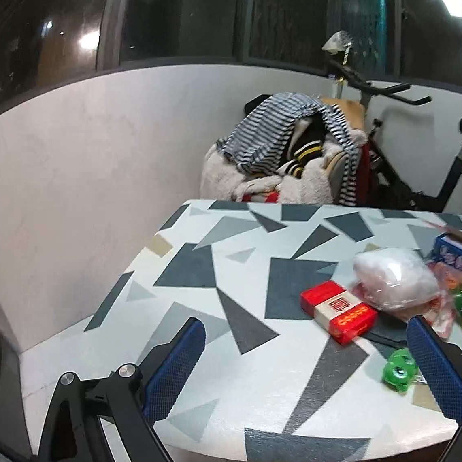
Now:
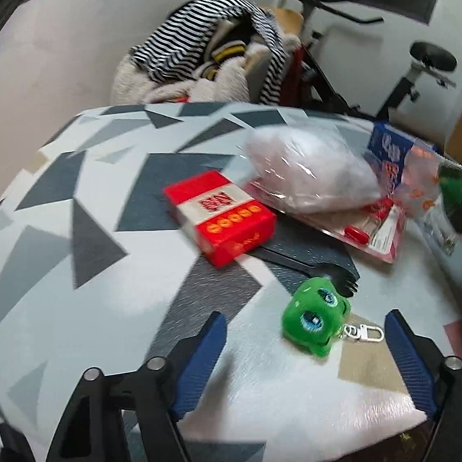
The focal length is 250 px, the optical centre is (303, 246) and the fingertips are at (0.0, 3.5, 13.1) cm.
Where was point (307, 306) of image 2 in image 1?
[396, 364]
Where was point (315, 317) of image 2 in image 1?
[401, 370]
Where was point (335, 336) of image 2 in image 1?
[410, 381]
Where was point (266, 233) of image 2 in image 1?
[371, 323]
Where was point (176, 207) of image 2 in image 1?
[315, 307]
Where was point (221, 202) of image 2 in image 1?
[343, 305]
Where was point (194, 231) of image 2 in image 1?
[328, 323]
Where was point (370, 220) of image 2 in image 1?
[432, 310]
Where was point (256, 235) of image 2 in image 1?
[365, 325]
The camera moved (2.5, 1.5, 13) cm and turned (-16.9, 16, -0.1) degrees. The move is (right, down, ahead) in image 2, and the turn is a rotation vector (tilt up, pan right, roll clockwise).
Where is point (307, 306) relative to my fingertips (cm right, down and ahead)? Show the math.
Same point in image 1: (396, 364)
Lens distortion: too large to triangulate
Estimated depth ≈ 14.2 cm
Right of the camera = (x - centre x) · depth / focal length = (307 - 303) · 14.2 / 250 = 0.2 cm
Down from the camera = (y - centre y) · depth / focal length = (306 - 246) · 14.2 / 250 = 3.4 cm
From the fingertips = (right, down, depth) - fingertips = (0.2, 3.4, 14.2) - (0.0, 3.5, 13.1) = (0.2, -0.1, 1.1) cm
Would closing now pinch that exact spot? maybe
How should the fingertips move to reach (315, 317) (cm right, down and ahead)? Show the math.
Same point in image 1: (401, 370)
Lens distortion: too large to triangulate
Estimated depth ≈ 14.0 cm
Right of the camera = (x - centre x) · depth / focal length = (315 - 303) · 14.0 / 250 = 0.7 cm
Down from the camera = (y - centre y) · depth / focal length = (317 - 246) · 14.0 / 250 = 4.0 cm
From the fingertips = (right, down, depth) - fingertips = (0.7, 4.0, 14.0) - (0.0, 3.5, 13.1) = (0.7, 0.5, 0.9) cm
Would closing now pinch that exact spot? maybe
